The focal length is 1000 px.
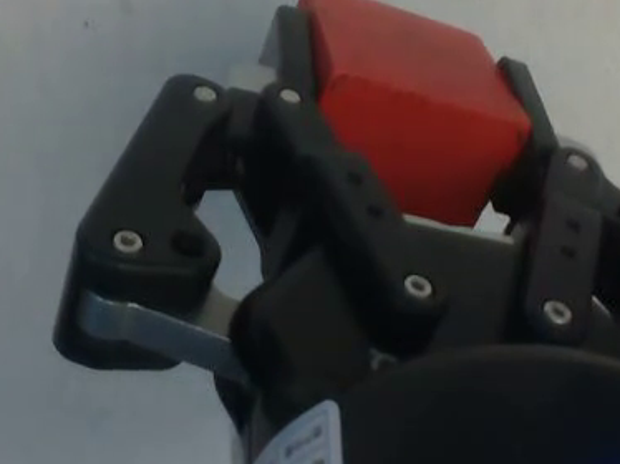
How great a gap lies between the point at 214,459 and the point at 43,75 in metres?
0.239

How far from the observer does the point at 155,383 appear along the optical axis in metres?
0.491

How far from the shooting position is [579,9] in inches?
15.30

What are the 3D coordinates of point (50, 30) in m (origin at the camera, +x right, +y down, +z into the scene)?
(-0.096, -0.074, 0.370)

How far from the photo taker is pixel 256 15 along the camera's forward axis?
37.5cm

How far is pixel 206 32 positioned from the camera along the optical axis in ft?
1.236

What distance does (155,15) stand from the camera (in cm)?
37.0

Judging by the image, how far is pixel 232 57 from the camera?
38.4 cm

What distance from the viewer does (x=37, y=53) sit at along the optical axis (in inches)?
14.76

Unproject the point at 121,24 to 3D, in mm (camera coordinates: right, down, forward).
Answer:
(-70, -77, 371)

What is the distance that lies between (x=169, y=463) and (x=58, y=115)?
21.8 cm

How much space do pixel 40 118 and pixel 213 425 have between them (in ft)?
0.643

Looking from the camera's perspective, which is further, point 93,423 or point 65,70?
point 93,423

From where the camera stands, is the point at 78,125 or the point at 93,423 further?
the point at 93,423

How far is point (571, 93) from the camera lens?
41.2cm

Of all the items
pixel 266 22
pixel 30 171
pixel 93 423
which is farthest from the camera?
pixel 93 423

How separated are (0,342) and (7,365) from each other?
0.052ft

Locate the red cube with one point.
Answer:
(408, 116)
